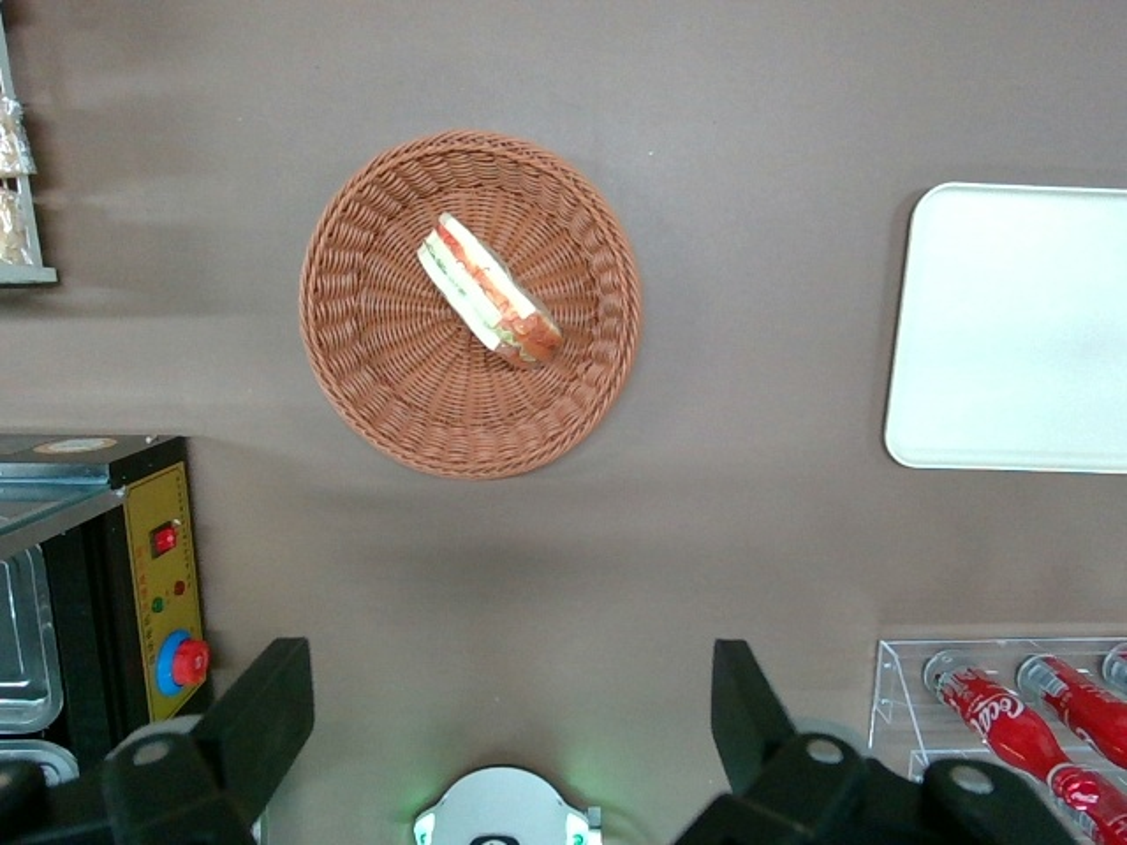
the round wicker basket @ 360,379 width estimate: 294 millimeters
the round wicker basket @ 360,379 depth: 625 millimeters
